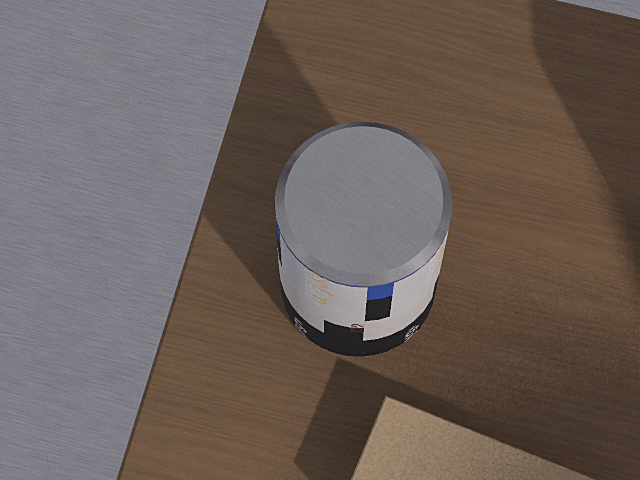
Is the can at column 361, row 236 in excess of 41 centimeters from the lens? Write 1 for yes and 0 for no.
1

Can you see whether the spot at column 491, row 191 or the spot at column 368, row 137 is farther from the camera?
The spot at column 491, row 191.

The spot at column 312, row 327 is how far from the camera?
About 72.7 centimeters.

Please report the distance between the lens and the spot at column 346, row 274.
About 65.0 centimeters.

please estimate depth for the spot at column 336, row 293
About 66.5 centimeters.

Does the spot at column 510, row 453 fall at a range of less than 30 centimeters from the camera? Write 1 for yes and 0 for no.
0

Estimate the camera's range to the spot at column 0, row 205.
About 169.5 centimeters.

